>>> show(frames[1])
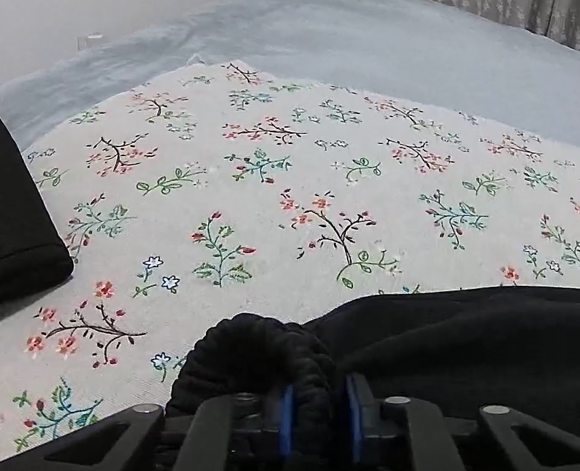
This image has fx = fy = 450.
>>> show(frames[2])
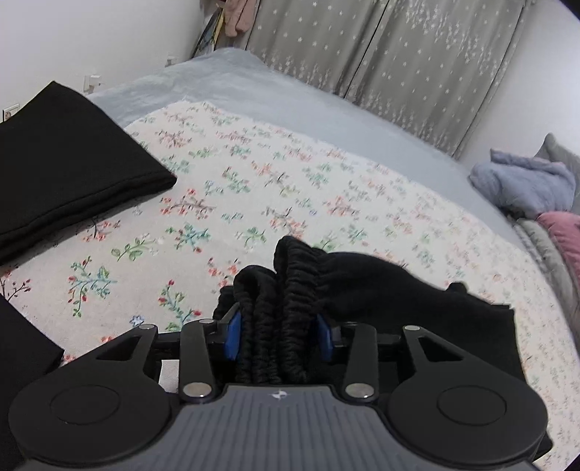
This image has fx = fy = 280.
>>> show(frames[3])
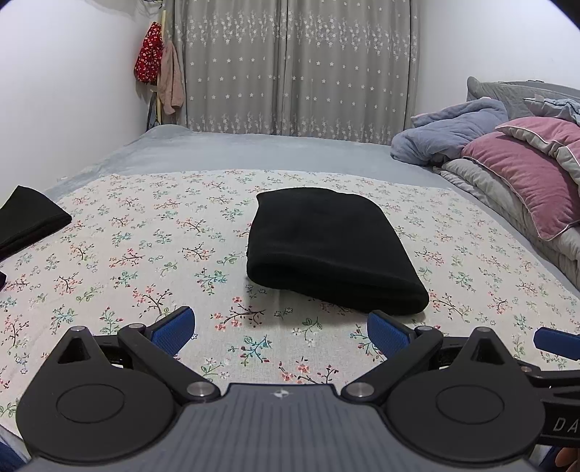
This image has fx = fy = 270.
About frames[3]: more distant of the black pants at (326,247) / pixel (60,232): Pixel (60,232)
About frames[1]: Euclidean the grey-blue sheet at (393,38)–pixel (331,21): 0.11 m
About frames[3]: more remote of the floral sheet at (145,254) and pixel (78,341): The floral sheet at (145,254)
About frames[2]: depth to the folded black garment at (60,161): 0.20 m
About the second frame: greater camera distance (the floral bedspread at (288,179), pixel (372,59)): Pixel (372,59)
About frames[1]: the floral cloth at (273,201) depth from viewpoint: 0.26 m
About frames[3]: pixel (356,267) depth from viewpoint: 0.28 m
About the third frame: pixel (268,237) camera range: 0.31 m
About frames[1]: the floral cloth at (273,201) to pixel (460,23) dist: 0.76 m
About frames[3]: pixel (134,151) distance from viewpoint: 0.98 m
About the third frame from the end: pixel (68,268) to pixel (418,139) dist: 0.26 m
